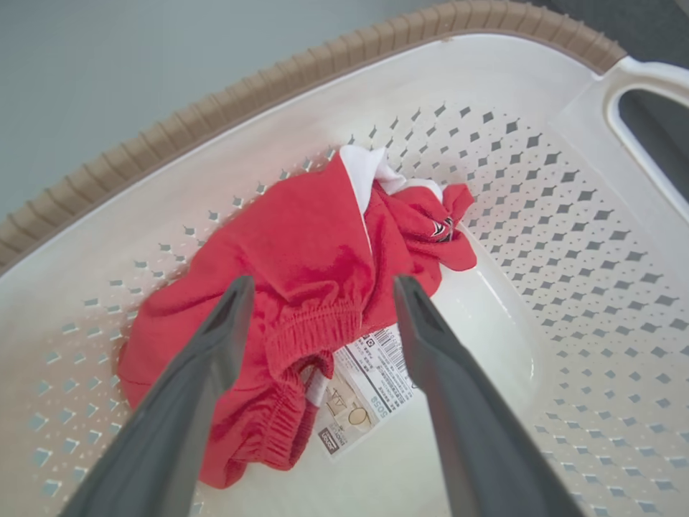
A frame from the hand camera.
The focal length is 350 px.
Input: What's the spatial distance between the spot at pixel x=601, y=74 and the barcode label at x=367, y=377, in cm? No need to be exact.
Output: Approx. 22 centimetres.
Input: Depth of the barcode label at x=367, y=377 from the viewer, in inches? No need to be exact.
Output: Approx. 10 inches.
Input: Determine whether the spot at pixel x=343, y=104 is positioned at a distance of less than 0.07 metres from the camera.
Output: No.
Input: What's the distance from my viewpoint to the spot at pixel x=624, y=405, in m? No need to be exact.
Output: Approx. 0.18 metres.
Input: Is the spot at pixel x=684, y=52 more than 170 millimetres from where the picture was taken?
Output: Yes.
